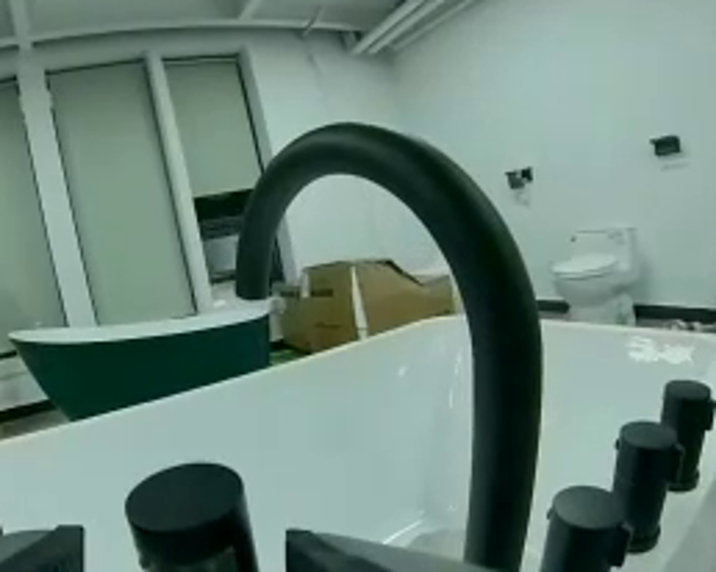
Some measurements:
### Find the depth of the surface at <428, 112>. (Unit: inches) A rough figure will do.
Roughly 157 inches from the viewpoint.

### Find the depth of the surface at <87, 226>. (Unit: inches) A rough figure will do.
Roughly 103 inches from the viewpoint.

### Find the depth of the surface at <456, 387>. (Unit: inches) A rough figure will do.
Roughly 42 inches from the viewpoint.

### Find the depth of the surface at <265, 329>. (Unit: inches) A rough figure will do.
Roughly 79 inches from the viewpoint.

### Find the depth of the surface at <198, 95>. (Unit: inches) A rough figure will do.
Roughly 126 inches from the viewpoint.

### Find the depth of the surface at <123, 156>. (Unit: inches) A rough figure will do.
Roughly 109 inches from the viewpoint.

